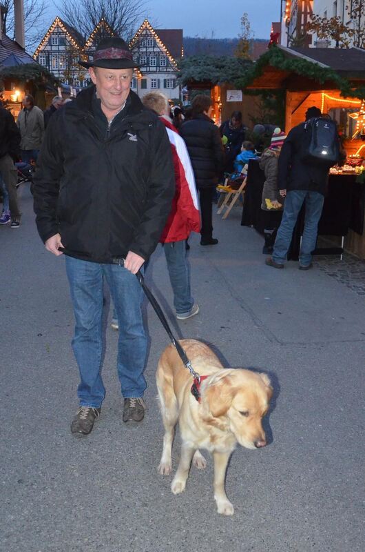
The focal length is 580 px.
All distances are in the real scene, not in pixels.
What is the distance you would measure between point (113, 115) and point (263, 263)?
506 centimetres

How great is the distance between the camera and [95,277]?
3420 millimetres

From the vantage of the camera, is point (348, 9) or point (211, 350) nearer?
point (211, 350)

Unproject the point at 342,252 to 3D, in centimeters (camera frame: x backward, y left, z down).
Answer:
(-823, -228, -33)

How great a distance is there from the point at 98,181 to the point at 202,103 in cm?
555

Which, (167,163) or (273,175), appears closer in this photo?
(167,163)

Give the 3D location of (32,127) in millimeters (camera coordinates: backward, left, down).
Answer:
(-13742, 3585, -3519)

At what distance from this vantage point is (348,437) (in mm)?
3648

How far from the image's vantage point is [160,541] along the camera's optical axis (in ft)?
8.97

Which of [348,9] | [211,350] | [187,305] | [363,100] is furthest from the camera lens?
[348,9]

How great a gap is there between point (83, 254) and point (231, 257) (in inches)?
203

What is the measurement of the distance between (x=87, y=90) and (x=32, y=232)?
6730mm

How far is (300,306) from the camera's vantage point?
616 centimetres

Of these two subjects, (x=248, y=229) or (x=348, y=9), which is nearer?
(x=248, y=229)

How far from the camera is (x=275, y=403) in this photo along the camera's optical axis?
4.07 meters

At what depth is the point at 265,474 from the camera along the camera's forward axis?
3285 millimetres

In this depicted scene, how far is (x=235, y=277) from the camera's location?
7.26 m

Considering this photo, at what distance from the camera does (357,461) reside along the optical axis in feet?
11.1

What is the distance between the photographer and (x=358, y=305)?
6219 mm

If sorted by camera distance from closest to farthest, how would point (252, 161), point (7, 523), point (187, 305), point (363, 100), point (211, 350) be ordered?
point (7, 523) → point (211, 350) → point (187, 305) → point (363, 100) → point (252, 161)

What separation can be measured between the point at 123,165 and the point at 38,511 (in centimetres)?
185

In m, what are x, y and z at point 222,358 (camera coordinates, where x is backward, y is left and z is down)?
(-4.77, -0.33, 0.68)

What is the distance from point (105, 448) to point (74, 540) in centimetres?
80
